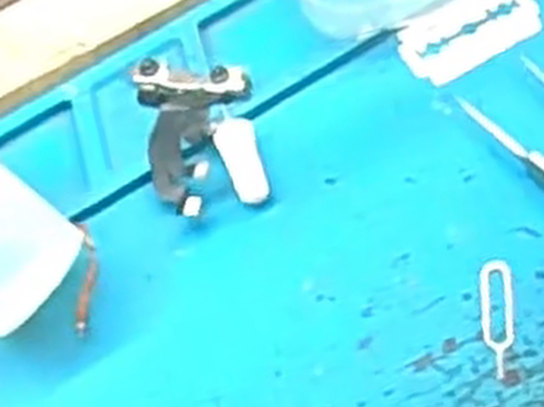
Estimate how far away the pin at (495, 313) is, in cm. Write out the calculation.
Endpoints: (495, 259), (499, 381)
Real size ≈ 3.2 cm
Apparent size = √((499 - 495)² + (381 - 259)²) = 122 px
Focal length ≈ 1090 px
Distance from the camera = focal length · real size / apparent size = 1090 · 3.2 / 122 = 28.6 cm
